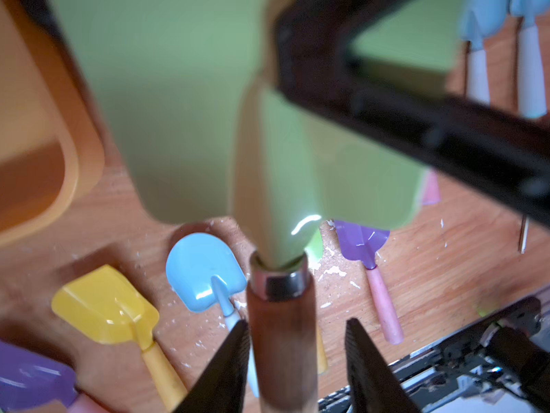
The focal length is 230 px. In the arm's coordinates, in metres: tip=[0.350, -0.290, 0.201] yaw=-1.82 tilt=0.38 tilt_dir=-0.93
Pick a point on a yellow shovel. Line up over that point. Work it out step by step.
Yellow shovel: pixel (99, 303)
Going straight down, the gripper lands at: (294, 330)
Gap right in the image ≈ -0.161 m
Gap up in the image ≈ -0.070 m, after correcting for the viewing angle (in raw pixels, the point is above the landing spot)
Image right, in the arm's axes = (cos(yaw), sin(yaw)) = (cos(-1.82), sin(-1.82)) = (-0.247, -0.969)
Image up, in the arm's axes = (-sin(yaw), cos(yaw)) = (0.969, -0.247)
Move = gap right × image right + gap up × image up = -0.161 × (-0.247, -0.969) + (-0.070) × (0.969, -0.247) = (-0.028, 0.173) m
Goal = tip + move = (0.350, -0.290) + (-0.028, 0.173) = (0.322, -0.117) m
Distance to move = √((-0.028)² + 0.173²) = 0.175 m
Lined up already (within 0.02 m)? 0.175 ≥ 0.02, so no
